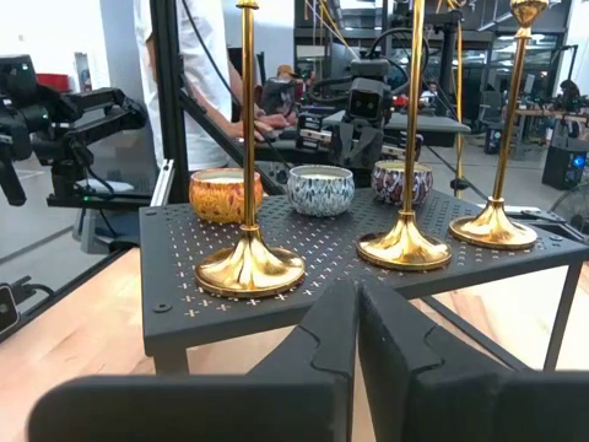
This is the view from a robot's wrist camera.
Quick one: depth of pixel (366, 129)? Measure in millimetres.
552 mm

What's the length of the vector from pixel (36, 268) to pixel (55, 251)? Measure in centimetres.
26.6 cm

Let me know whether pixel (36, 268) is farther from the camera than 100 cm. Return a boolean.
true

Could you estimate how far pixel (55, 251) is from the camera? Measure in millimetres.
2644 mm

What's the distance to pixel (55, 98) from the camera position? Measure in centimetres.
79.3 cm

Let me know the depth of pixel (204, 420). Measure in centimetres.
3.5 cm

